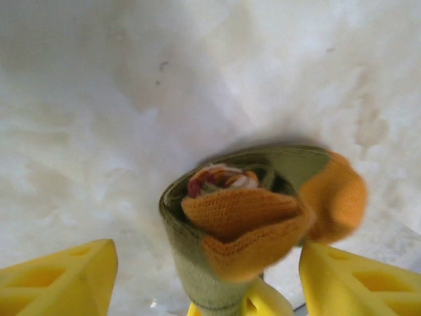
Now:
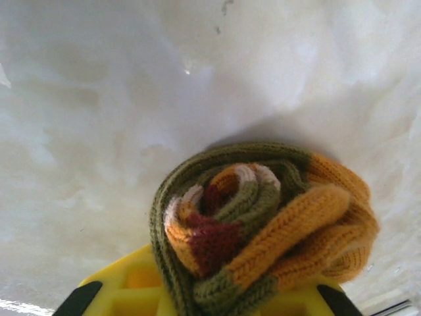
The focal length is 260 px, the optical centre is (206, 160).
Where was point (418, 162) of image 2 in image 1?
hidden
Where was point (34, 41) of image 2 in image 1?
[17, 102]
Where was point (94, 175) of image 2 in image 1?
[67, 196]
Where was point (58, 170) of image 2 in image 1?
[37, 195]
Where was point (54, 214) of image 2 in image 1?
[34, 232]
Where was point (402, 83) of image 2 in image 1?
[305, 106]
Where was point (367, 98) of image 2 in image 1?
[281, 119]
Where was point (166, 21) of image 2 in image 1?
[118, 80]
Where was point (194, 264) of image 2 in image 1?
moved
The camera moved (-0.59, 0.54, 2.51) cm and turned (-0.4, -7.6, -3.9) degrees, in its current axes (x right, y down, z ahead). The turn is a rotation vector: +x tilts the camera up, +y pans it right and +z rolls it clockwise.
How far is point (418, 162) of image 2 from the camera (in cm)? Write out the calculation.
Same point in image 1: hidden, so can't triangulate
Estimated depth ≈ 13.7 cm
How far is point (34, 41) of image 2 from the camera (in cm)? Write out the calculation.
Same point in image 1: (17, 102)
Lens distortion: small
Corrected for the turn = (17, 102) rotated by (0.4, 7.6, 3.9) degrees = (69, 94)
Shift in y = 94 - 41 = 53 px
Pixels from centre = 94 - 160 = -66 px
Depth = (focal length · move down - pixels from centre · move ahead) / shift = (260 · 0.54 - (-66) · 2.51) / 53 = (140.4 - (-165.66)) / 53 = 306.06 / 53 = 5.8 cm
